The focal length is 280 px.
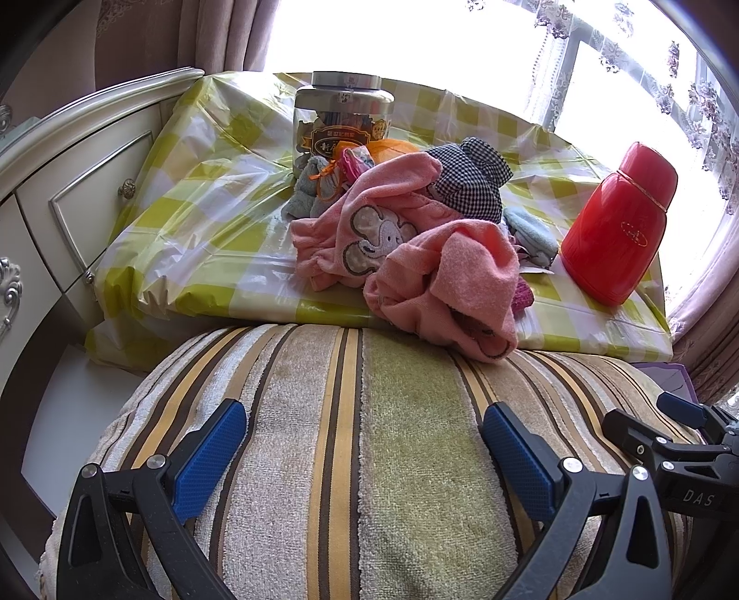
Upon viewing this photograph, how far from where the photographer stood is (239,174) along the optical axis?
1.121 ft

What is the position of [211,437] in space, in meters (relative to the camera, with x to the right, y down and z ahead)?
(-0.052, 0.040, 0.080)

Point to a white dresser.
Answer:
(60, 194)

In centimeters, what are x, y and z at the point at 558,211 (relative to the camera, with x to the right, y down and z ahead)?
(41.2, -22.7, 47.1)

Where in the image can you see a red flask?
(619, 226)

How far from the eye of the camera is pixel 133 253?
19.9 centimetres

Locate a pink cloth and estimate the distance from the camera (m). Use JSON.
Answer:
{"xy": [453, 286], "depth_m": 0.143}

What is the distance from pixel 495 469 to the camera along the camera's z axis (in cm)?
9.1

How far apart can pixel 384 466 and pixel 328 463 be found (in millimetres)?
21

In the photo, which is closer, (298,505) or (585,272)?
(298,505)

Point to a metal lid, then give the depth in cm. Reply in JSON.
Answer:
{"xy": [346, 80], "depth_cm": 25.5}

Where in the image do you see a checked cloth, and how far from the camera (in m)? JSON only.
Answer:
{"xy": [467, 180], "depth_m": 0.213}

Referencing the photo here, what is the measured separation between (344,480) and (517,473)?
6.1 cm

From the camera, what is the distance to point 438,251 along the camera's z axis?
0.509 feet

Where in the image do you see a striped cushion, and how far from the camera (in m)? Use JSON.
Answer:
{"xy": [351, 443], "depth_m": 0.103}

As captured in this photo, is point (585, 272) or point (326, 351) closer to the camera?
point (326, 351)

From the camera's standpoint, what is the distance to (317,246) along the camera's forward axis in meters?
0.227

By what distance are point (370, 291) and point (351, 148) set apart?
0.541 feet

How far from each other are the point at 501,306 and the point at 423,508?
10.6 centimetres

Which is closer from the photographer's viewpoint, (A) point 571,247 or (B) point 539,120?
(A) point 571,247

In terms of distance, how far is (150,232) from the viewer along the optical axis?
0.219 m

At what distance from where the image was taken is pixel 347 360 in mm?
152

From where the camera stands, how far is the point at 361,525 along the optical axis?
0.238 ft
